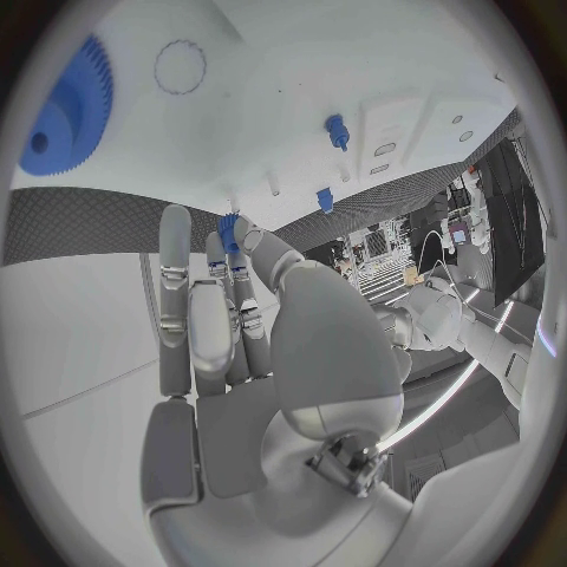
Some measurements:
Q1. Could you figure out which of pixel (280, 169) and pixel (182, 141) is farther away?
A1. Pixel (280, 169)

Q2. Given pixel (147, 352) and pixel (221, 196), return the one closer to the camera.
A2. Pixel (221, 196)

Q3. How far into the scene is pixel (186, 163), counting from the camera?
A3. 3.5 inches

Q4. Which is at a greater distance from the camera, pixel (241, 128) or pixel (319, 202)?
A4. Pixel (319, 202)

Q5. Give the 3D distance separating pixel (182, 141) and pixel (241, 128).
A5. 1.5 inches

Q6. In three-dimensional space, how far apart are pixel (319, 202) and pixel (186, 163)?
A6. 6.4 inches

